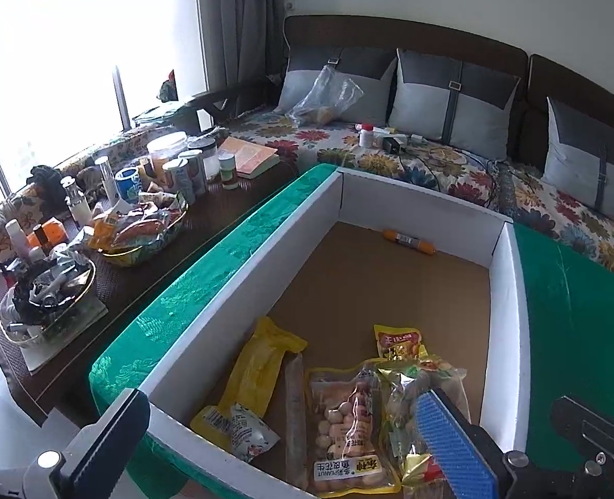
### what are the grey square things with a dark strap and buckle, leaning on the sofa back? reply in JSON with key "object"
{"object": "cushions"}

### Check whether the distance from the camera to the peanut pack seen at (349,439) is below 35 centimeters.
yes

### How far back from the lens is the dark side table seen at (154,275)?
57.7 centimeters

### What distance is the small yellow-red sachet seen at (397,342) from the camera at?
35.2 centimeters

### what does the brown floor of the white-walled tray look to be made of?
cardboard

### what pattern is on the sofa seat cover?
multicoloured floral print

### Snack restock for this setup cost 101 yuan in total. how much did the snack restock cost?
101 yuan

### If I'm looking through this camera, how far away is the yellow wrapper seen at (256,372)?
30.9 centimeters

